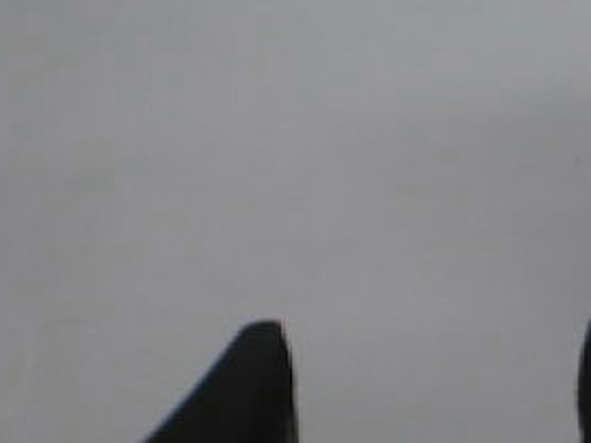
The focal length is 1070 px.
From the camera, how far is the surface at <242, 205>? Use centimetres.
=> 32.4 cm.
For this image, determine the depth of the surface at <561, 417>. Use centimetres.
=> 28.9 cm.
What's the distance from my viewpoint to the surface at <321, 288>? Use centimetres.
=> 31.3 cm.
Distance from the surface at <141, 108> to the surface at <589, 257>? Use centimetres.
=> 14.6 cm.
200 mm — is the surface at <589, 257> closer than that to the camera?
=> No.
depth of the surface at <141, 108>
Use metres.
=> 0.342 m.
